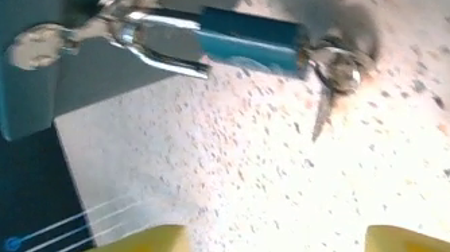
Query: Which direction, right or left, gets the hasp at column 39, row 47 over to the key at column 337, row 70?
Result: right
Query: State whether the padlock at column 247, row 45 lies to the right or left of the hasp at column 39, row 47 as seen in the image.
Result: right
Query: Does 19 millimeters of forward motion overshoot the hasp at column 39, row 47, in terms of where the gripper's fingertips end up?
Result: Nope
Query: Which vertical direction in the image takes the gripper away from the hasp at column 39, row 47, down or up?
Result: down
